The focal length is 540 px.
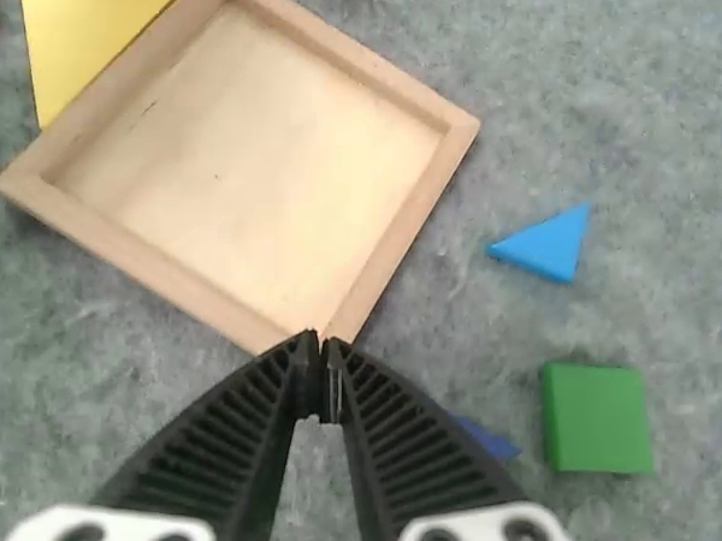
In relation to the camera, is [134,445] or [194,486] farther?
[134,445]

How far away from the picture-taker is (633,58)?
244mm

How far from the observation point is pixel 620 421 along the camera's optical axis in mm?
185

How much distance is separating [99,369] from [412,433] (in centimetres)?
11.3

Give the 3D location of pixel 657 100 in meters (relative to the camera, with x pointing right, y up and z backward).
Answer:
(0.131, 0.075, -0.240)

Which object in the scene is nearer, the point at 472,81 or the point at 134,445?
the point at 134,445

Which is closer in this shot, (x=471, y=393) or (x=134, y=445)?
(x=134, y=445)

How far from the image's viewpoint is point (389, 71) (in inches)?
8.36

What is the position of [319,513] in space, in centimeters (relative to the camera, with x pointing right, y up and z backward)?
(-1.3, -7.4, -16.7)

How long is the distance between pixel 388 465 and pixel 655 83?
0.23m

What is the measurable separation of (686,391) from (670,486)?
3.5cm

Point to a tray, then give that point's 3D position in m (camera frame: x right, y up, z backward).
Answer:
[460, 130], at (0.039, 0.055, -0.210)

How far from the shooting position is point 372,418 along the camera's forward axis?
10.0 centimetres

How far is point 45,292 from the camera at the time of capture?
0.558 feet

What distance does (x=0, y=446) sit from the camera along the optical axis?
15.6 cm

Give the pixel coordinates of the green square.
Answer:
(595, 416)

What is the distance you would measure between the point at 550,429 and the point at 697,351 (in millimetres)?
73

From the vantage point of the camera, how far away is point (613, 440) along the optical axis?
183 mm

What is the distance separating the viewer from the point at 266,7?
8.26 inches
